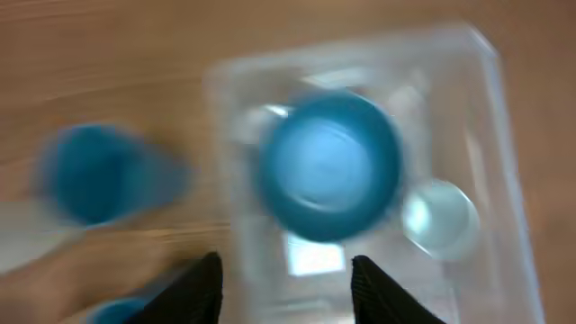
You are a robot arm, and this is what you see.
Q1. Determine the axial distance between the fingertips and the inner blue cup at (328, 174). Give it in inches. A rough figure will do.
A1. 10 inches.

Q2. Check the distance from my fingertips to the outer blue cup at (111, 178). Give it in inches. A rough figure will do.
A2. 13 inches.

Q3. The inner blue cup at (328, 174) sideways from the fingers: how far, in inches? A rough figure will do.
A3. 2 inches to the right.

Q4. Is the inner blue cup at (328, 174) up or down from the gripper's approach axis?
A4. Down.

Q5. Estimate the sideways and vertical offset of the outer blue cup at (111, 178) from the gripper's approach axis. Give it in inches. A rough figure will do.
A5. 8 inches to the left, 4 inches down.

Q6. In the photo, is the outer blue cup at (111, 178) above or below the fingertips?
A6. Above.

